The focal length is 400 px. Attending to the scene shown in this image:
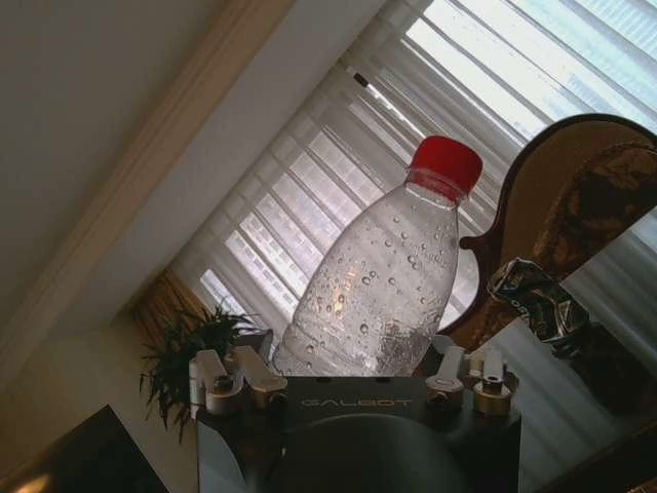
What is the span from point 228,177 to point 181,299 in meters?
1.024

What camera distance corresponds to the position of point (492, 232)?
5.943 ft

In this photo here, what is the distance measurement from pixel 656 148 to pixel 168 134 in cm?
206.9

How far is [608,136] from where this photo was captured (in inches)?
62.79

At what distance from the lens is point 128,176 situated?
2133 mm

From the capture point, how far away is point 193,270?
10.343 ft

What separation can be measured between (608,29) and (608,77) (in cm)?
25.3

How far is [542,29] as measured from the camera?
2.246 metres

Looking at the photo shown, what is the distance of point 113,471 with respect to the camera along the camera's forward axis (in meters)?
2.115

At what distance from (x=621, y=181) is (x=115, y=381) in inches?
117.30

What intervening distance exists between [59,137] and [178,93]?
57.1 cm

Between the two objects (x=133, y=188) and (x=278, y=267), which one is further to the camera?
(x=278, y=267)

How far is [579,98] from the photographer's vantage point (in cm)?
219.2

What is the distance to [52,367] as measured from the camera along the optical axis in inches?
97.35

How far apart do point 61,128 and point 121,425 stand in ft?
5.272

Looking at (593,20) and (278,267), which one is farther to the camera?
(278,267)

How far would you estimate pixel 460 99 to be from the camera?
2.430m

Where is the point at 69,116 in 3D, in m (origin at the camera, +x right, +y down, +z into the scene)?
(-1.075, -0.560, 1.685)

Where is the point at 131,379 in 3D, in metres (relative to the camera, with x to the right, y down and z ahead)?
(-1.333, 0.910, 2.778)

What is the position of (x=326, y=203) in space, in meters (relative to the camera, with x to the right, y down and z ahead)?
(0.024, -0.304, 2.719)
